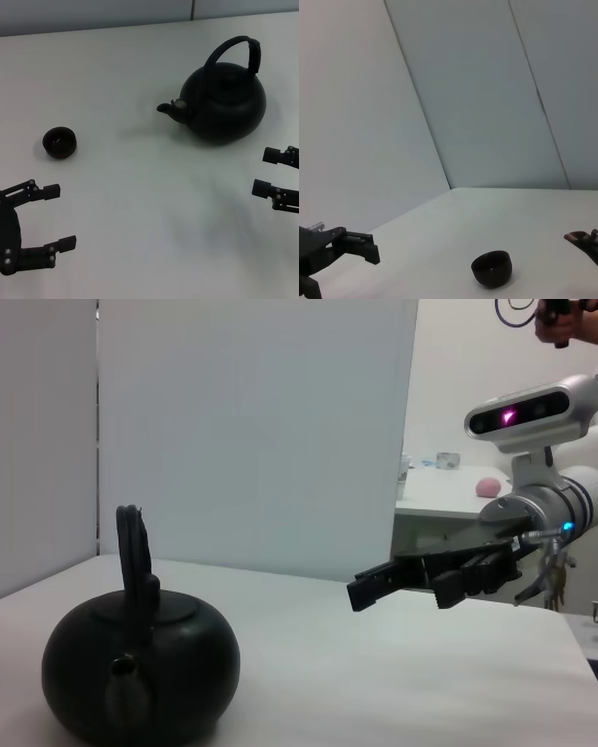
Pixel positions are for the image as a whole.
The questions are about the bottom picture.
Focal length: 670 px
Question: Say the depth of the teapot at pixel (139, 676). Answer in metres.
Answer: I'd say 0.363 m.

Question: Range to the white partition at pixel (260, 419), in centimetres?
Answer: 85.2 cm from the camera.

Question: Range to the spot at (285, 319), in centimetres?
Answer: Estimated at 81.9 cm.

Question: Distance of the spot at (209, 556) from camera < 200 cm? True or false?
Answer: true

